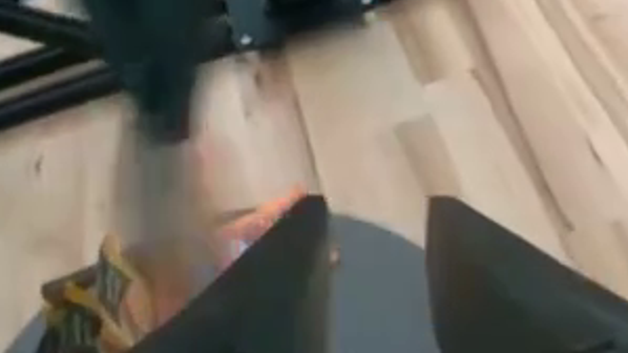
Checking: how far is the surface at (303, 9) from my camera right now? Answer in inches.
Approximately 22.5 inches.
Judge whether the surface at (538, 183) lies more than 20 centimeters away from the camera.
Yes
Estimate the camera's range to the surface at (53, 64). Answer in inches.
Its depth is about 24.4 inches.
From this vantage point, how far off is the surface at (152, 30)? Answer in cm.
About 13.7 centimeters from the camera.
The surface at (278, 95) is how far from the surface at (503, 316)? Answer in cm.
Around 48.5 centimeters.
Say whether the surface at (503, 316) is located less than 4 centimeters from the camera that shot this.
No
